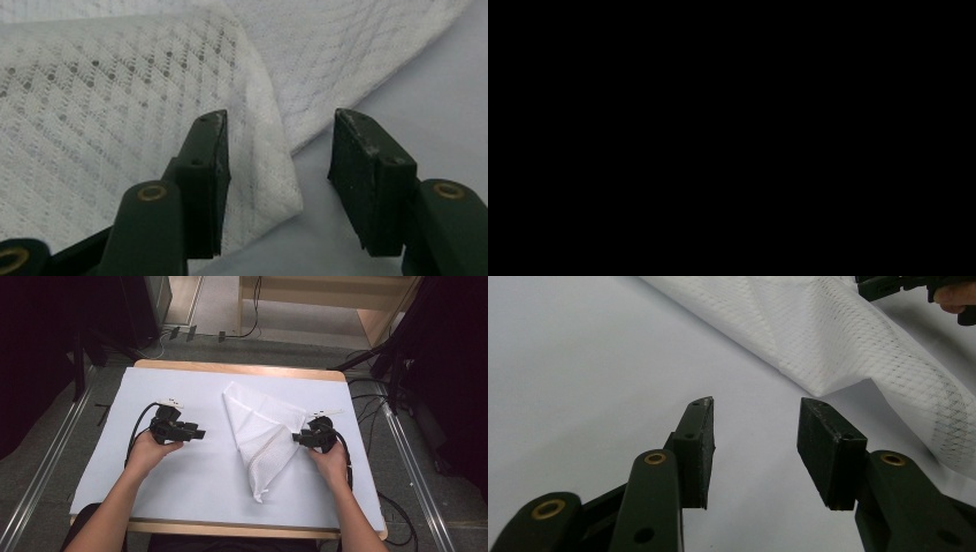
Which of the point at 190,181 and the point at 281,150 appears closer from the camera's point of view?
the point at 190,181

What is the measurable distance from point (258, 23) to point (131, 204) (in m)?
0.102

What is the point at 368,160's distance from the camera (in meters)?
0.073

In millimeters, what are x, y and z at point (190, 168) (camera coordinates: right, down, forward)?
(-11, 6, 70)

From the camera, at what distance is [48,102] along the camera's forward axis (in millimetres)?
118

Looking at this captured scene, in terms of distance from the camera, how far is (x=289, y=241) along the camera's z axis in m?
0.121

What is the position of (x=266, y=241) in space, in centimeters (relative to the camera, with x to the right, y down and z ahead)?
(0.8, 3.5, 11.6)

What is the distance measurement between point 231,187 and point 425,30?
105 millimetres

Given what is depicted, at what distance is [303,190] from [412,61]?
0.085 m

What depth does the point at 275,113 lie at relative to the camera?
0.367ft

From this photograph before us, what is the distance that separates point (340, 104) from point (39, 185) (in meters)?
0.101

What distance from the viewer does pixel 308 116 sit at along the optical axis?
115 millimetres

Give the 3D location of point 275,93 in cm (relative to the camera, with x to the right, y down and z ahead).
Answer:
(1.2, -1.6, 12.1)

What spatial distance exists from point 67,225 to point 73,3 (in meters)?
0.111

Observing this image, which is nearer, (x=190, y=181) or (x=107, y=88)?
(x=190, y=181)

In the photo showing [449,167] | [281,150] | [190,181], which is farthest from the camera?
[449,167]

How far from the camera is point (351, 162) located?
83mm

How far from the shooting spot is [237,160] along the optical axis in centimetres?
10.8

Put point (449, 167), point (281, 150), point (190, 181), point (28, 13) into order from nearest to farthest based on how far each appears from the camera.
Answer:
point (190, 181) → point (281, 150) → point (449, 167) → point (28, 13)

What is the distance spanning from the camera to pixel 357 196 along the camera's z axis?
0.080 meters

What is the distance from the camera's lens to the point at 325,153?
0.379 feet

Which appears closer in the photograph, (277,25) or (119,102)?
(119,102)

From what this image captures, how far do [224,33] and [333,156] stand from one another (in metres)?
0.068
